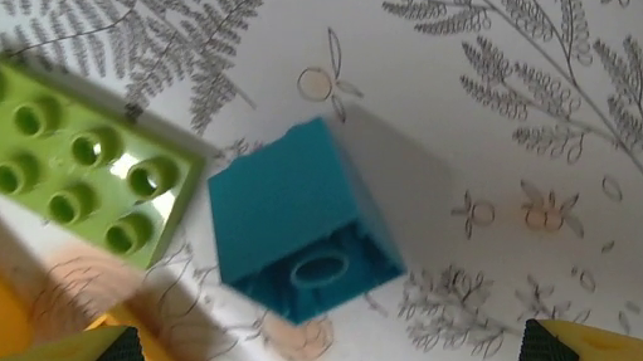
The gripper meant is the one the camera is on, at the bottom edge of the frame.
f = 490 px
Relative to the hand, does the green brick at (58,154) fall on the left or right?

The answer is left.

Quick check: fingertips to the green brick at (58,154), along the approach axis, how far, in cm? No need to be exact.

Still 4 centimetres.

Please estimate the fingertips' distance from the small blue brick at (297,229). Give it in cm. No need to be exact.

Estimated at 2 centimetres.

